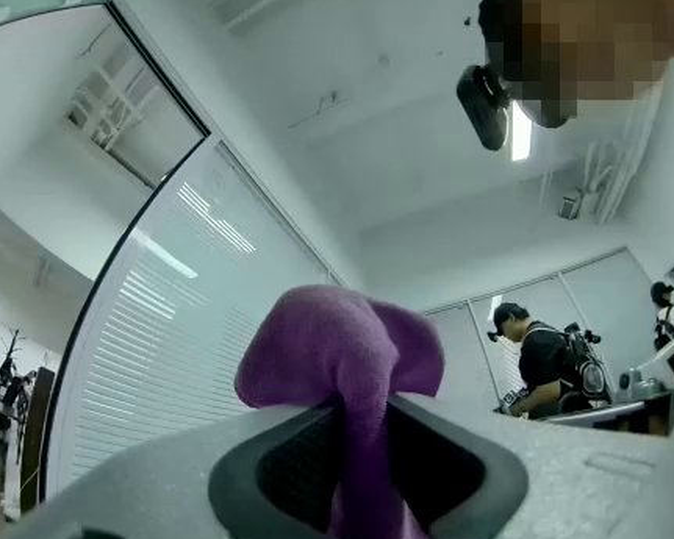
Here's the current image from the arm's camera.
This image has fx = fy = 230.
Q: which one closer to camera, the surface at (279, 435) or the surface at (488, 228)?
A: Comparing the surface at (279, 435) with the surface at (488, 228), the nearer to the camera is the surface at (279, 435).
Q: What's the distance from my viewpoint to the surface at (457, 274)? (in m)
A: The depth at the surface at (457, 274) is 2.73 meters.
Q: Does the camera see the surface at (516, 113) from a shorter distance than the surface at (207, 160)?
A: no
Q: Work out how far the surface at (458, 364) is from the camera's viewpoint. (in m)
A: The depth at the surface at (458, 364) is 2.22 meters.
Q: Looking at this photo, what's the depth of the surface at (246, 383)? (in m)
A: The surface at (246, 383) sits 0.11 meters from the camera.
Q: distance from the surface at (279, 435) to the surface at (488, 228)? (in m)
A: The segment joining the surface at (279, 435) and the surface at (488, 228) has a length of 3.52 meters.
Q: The surface at (457, 274) is how far from the surface at (246, 383)? (in m)
A: The distance of the surface at (246, 383) from the surface at (457, 274) is about 3.04 meters.
